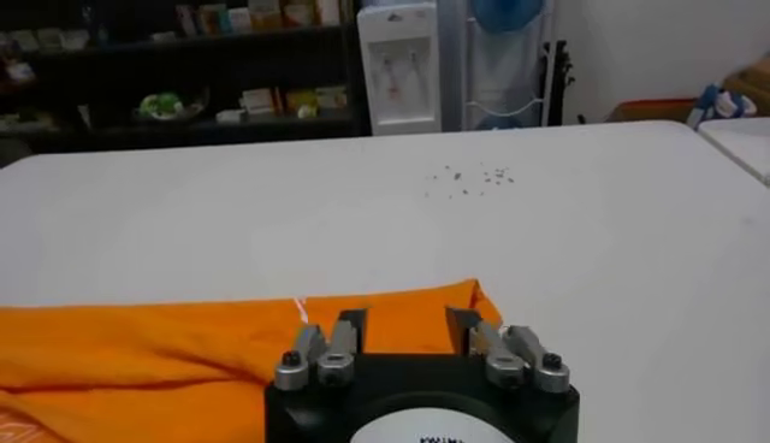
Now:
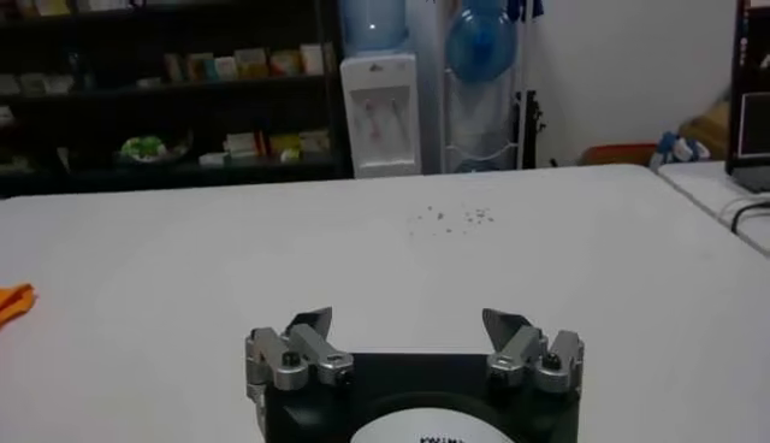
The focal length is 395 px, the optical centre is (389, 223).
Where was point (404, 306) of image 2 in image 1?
[418, 271]
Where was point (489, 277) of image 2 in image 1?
[507, 242]
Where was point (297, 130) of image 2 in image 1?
[314, 86]
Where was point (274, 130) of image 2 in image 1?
[291, 86]
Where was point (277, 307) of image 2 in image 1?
[288, 270]
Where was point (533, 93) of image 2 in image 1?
[563, 43]
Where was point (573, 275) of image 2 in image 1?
[597, 241]
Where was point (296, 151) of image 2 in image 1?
[313, 107]
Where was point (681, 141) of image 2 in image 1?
[725, 95]
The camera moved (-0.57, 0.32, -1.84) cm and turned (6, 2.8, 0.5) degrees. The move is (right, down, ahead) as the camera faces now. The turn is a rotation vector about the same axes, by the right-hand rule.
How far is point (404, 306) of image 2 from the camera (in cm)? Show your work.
Same point in image 1: (418, 271)
Lens distortion: small
With the camera's turn undone = (418, 271) rotated by (-6, -2.8, -0.5) degrees = (400, 313)
Disparity in y = 313 − 306 = 7 px, too small to triangulate
Depth by eye ≈ 39.8 cm
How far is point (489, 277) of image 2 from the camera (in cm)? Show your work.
Same point in image 1: (507, 242)
Lens distortion: small
With the camera's turn undone = (507, 242) rotated by (-6, -2.8, -0.5) degrees = (488, 282)
Disparity in y = 282 − 277 = 5 px, too small to triangulate
Depth by eye ≈ 42.7 cm
